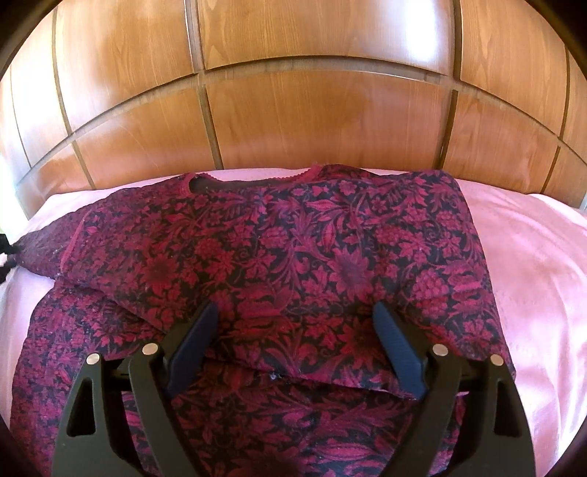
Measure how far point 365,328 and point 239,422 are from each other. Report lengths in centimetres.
7.7 cm.
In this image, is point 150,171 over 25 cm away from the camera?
Yep.
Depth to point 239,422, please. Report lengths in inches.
3.0 in.
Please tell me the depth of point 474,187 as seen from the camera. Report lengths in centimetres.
28.6 cm.
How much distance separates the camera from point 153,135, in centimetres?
32.0 cm.
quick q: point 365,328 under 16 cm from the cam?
Yep.
